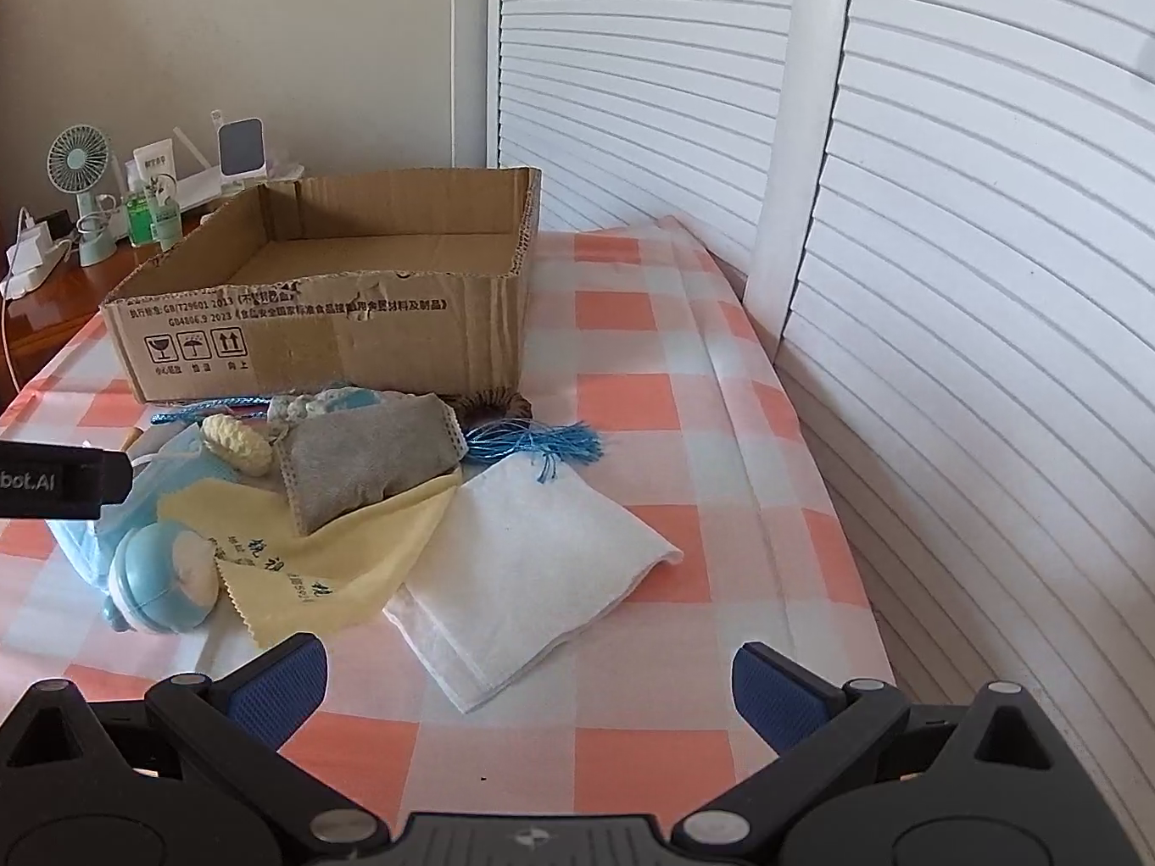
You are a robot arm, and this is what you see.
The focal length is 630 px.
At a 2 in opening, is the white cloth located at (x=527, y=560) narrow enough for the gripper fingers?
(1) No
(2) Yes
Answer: (1) No
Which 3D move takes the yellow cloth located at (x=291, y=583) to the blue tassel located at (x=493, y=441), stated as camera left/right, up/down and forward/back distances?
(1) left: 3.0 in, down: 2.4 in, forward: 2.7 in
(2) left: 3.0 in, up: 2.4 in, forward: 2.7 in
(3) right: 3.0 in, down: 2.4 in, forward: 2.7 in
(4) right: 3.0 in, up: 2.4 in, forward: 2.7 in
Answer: (4) right: 3.0 in, up: 2.4 in, forward: 2.7 in
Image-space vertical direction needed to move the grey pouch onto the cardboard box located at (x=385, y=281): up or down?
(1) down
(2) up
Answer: (2) up
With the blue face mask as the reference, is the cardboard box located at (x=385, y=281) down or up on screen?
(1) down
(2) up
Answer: (2) up
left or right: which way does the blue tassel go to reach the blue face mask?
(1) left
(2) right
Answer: (1) left
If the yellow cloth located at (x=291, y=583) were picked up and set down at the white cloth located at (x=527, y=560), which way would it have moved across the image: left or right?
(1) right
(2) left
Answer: (1) right
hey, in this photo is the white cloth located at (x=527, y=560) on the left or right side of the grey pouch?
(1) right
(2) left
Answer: (1) right
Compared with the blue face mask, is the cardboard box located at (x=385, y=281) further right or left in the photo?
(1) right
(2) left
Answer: (1) right
